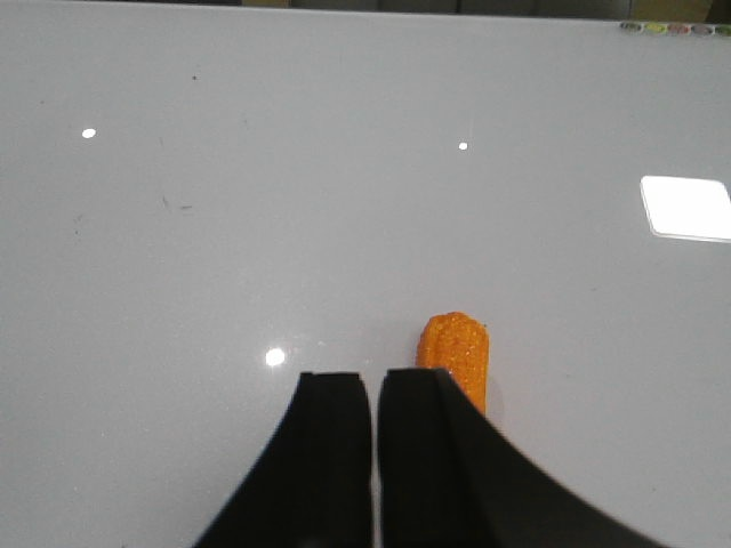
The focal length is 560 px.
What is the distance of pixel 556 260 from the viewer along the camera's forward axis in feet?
1.481

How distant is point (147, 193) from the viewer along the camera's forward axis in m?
0.507

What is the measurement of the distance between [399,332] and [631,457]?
16.5cm

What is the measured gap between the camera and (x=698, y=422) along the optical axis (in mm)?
363

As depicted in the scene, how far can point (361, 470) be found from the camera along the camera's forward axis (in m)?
0.093

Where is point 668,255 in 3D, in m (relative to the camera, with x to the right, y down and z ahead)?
(0.246, -0.005, 0.456)

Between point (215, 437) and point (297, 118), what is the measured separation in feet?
1.128

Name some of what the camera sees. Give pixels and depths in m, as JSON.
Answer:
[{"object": "corn", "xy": [456, 348], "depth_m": 0.351}]

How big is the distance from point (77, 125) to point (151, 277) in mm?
236

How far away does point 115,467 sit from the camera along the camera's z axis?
0.346 metres

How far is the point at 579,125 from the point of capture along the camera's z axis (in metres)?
0.571

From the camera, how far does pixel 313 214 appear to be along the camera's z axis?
0.489m

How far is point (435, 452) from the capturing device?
0.092 meters

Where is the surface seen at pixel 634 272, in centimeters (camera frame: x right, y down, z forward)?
(21.4, 0.9, 44.4)

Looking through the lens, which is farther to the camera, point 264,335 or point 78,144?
point 78,144

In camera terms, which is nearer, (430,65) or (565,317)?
(565,317)

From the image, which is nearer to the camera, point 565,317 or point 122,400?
point 122,400

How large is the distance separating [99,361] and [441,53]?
19.62 inches
